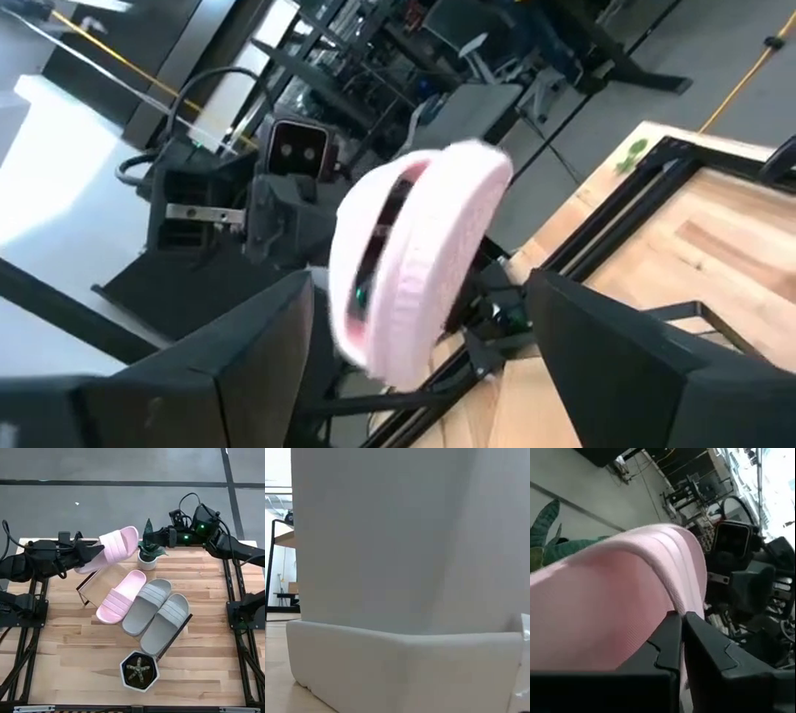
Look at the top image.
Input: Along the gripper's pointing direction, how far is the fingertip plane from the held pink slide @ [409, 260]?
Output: Approximately 47 mm
